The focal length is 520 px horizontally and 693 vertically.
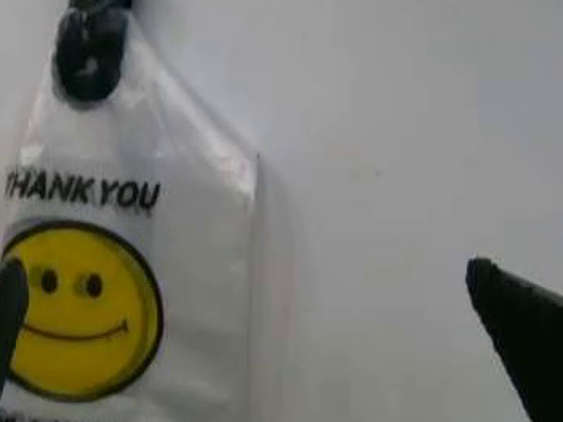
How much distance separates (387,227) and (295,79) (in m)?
0.112

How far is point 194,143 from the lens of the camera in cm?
42.5

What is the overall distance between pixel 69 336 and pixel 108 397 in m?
0.052

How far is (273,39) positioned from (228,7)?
0.142 ft

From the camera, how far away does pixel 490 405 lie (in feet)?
1.330

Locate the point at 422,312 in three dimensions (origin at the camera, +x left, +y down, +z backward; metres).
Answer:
(-0.104, 0.058, -0.413)

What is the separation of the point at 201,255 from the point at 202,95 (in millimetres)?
102

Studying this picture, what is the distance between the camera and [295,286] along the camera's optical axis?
43.3 centimetres

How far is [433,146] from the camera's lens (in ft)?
1.332

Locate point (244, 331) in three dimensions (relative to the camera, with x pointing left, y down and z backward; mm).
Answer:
(31, 74, -423)

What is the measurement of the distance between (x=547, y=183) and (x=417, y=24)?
0.398ft

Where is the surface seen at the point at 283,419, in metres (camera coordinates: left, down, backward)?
(-0.001, 0.133, -0.441)

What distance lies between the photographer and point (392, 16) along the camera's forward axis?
40.8 centimetres

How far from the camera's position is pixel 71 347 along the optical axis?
0.421 meters

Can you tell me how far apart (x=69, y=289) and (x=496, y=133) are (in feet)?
1.121

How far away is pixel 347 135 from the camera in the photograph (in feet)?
1.374

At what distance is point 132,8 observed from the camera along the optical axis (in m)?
0.450

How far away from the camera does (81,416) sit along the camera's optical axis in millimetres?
417
